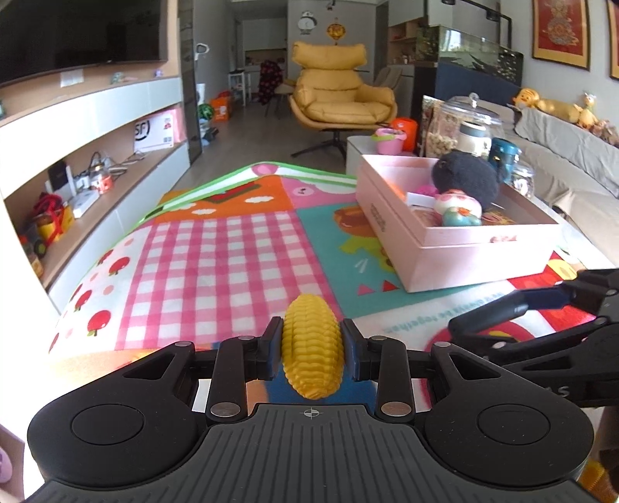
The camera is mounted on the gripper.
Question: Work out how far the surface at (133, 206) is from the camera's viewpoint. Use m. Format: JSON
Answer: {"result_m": 1.21}

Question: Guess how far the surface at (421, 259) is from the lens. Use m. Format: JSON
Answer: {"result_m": 0.22}

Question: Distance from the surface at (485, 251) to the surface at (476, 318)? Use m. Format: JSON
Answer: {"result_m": 0.09}

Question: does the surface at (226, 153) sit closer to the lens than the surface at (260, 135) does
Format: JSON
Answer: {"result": true}

